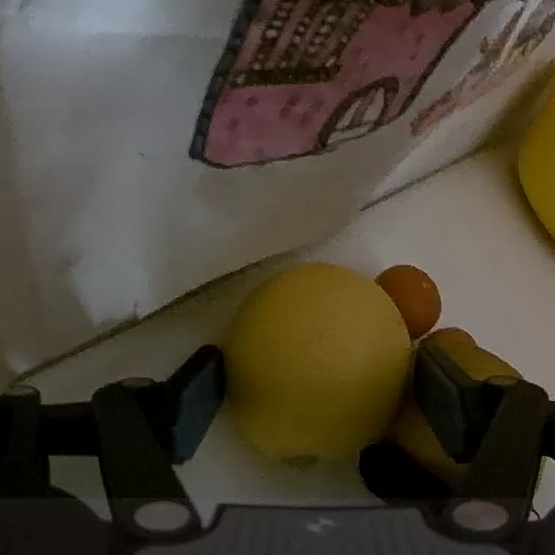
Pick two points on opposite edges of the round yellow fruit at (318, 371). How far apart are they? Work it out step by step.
Real size ~ 5.4 cm
Edge pixels: (314, 264), (322, 459)
Size in pixels = sqrt((322 - 314)**2 + (459 - 264)**2) = 195 px
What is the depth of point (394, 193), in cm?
31.1
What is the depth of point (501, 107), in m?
0.348
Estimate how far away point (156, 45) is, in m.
0.075
